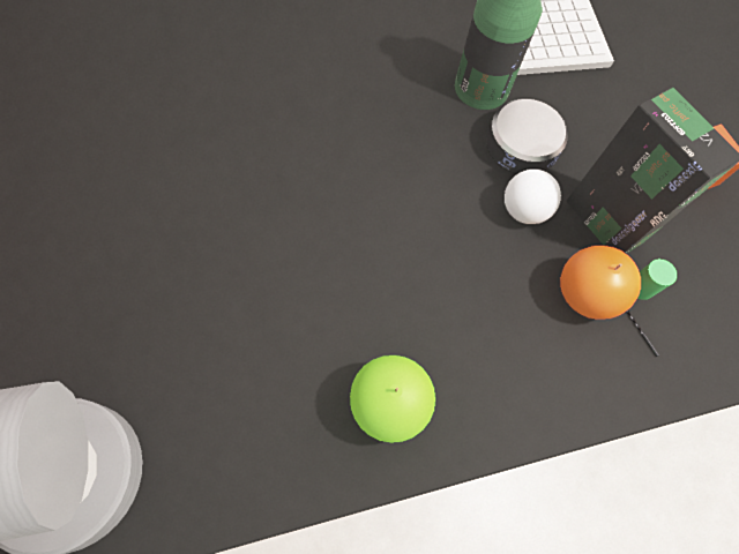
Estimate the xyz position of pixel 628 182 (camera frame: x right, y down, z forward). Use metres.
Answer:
(0.243, -0.088, 0.503)

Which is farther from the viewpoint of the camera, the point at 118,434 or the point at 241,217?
the point at 241,217

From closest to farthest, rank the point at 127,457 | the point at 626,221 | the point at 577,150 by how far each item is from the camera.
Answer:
the point at 127,457, the point at 626,221, the point at 577,150

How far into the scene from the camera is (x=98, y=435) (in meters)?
0.447

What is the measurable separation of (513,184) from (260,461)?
36.6 centimetres

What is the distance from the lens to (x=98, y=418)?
1.484ft

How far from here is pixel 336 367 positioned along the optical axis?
514 millimetres

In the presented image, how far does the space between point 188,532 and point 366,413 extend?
183mm

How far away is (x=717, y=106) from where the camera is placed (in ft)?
2.165

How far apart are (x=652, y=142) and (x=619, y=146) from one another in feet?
0.121

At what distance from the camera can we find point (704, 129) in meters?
0.444

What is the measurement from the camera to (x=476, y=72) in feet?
1.950

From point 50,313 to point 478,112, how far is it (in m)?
0.512

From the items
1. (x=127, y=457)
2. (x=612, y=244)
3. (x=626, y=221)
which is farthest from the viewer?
(x=612, y=244)

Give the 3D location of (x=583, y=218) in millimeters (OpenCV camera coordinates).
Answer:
(234, -64, 585)

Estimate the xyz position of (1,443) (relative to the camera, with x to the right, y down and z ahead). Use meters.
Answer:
(-0.211, 0.096, 0.307)

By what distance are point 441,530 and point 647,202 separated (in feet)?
3.090

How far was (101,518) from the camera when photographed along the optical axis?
0.424 metres

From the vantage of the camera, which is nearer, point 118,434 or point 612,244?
point 118,434

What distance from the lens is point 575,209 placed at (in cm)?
58.9

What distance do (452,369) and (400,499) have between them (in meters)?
0.127

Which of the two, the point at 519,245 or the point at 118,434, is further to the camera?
the point at 519,245

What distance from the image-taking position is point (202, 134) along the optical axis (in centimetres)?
60.8
